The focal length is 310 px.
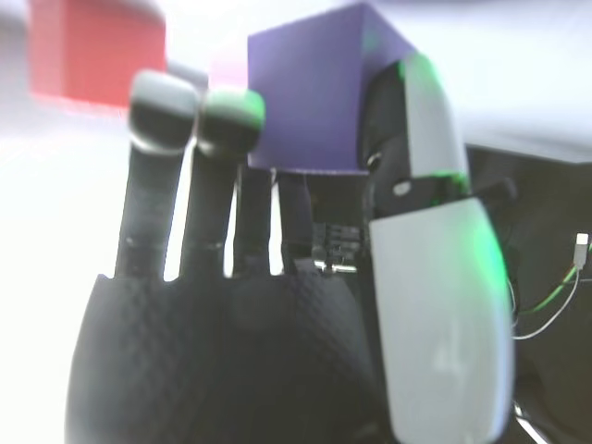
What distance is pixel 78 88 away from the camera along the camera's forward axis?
17.3 centimetres

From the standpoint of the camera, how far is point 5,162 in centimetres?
34.2

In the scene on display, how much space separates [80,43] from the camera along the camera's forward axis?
17.1 cm

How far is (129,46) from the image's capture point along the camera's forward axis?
0.192m

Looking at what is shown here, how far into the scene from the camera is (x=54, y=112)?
36.1 centimetres

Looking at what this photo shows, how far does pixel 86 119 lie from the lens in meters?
0.389

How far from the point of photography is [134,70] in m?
0.196

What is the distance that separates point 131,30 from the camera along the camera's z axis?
191 mm

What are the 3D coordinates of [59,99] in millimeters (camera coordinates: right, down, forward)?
(-143, -84, 173)

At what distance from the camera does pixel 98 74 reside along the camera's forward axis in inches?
7.09
